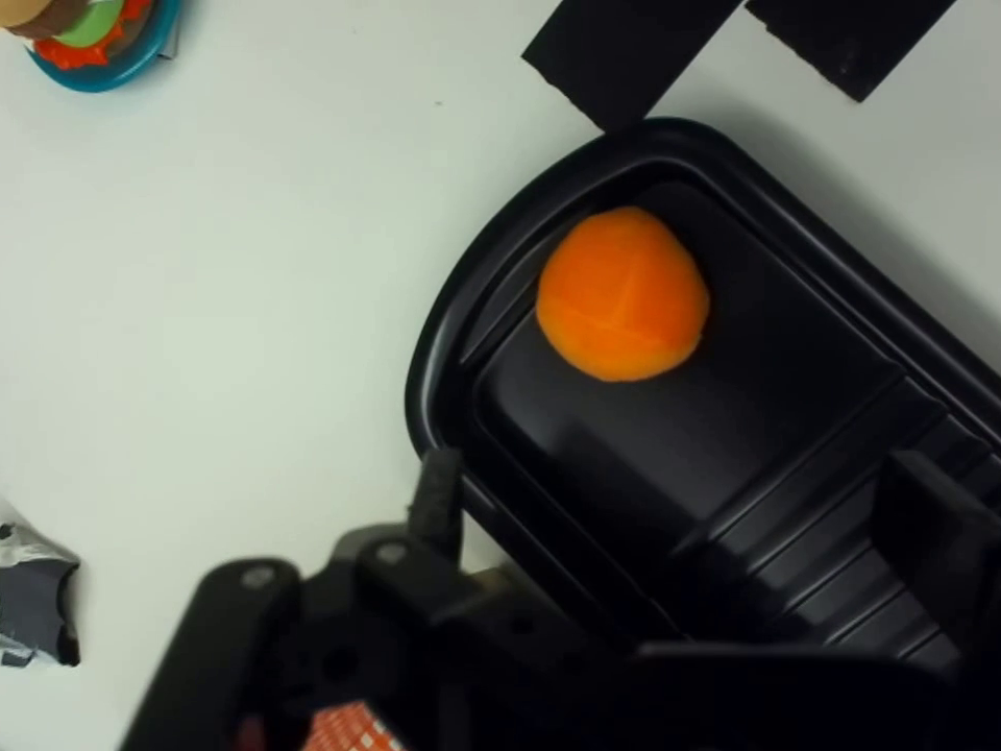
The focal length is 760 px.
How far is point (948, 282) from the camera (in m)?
0.253
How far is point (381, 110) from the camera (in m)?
0.306
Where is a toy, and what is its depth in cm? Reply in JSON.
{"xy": [625, 296], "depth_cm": 24.2}
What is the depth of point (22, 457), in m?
0.390
